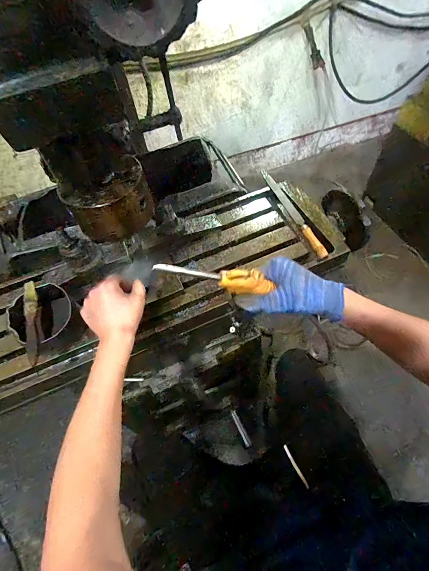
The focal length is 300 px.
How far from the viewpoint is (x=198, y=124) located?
5.418 feet

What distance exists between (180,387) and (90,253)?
1.107ft

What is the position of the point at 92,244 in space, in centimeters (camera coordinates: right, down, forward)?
(-21.8, -7.5, 53.9)

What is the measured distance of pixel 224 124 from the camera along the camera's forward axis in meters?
1.707

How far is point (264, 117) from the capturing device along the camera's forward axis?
1784mm

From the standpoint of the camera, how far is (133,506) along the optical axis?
1.827 ft

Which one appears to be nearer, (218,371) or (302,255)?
(302,255)

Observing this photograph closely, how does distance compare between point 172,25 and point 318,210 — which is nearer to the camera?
point 172,25

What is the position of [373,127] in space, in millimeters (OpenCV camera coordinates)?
(1158, -1153, 2138)

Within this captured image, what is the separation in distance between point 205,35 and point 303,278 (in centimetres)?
148.2

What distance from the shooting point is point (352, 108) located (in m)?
1.930

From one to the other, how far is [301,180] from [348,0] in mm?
960

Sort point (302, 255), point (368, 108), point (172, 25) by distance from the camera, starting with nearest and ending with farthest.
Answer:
point (172, 25) → point (302, 255) → point (368, 108)

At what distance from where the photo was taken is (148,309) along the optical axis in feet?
2.160

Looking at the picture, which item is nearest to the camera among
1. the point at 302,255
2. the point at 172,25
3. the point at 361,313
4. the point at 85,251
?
the point at 172,25

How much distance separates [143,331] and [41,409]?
0.227m

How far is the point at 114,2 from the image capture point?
23.7 cm

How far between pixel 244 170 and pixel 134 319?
5.951 feet

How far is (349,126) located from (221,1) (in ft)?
4.006

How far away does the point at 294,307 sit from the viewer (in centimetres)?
36.1

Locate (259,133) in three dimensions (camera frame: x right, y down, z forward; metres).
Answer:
(0.287, -0.958, 1.861)

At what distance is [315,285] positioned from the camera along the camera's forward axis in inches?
14.37

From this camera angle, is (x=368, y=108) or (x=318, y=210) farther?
(x=368, y=108)
